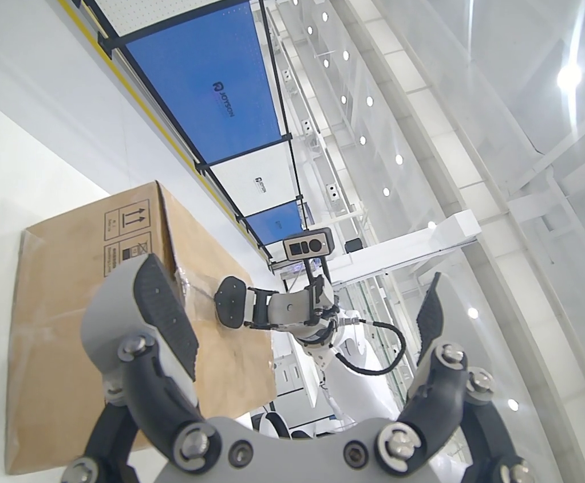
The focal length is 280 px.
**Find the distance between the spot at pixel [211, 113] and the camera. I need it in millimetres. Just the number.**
2735

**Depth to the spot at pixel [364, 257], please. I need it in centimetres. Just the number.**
650.8

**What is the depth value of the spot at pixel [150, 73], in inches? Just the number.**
87.7

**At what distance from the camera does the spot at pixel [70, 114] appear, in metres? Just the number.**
1.370

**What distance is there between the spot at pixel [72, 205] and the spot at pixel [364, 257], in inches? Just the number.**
254.8

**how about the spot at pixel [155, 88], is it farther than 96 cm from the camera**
yes

